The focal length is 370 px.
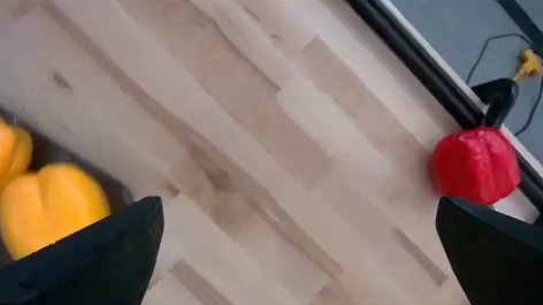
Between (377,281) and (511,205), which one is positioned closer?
(377,281)

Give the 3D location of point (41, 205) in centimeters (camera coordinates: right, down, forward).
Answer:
(-17.0, 3.9, 27.6)

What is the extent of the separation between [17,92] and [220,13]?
20.8 centimetres

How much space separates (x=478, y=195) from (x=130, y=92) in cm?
35.5

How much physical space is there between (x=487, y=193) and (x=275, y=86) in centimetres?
23.6

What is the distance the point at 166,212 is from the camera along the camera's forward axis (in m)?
0.364

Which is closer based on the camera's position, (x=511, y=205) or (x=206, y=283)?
(x=206, y=283)

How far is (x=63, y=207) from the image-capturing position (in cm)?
27.9

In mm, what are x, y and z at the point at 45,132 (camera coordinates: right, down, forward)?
(-211, -18, 349)

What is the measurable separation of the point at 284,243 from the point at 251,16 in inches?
9.47

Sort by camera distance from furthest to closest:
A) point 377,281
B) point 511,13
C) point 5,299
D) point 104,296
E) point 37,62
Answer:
point 511,13 → point 377,281 → point 37,62 → point 104,296 → point 5,299

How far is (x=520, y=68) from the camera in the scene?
4.741 ft

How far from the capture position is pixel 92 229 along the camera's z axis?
8.3cm

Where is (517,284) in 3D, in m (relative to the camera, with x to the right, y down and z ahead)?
(0.051, 0.028, 0.077)

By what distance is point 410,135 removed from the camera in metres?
0.421

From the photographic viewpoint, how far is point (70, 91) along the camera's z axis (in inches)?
14.07

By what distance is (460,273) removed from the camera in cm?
9.6

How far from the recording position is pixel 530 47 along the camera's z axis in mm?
1484

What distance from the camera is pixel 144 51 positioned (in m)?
0.374

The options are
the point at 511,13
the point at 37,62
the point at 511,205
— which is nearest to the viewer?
the point at 37,62

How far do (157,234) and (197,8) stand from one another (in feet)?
1.101

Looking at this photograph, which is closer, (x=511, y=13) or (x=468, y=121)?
(x=468, y=121)

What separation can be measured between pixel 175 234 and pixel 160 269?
3.6cm
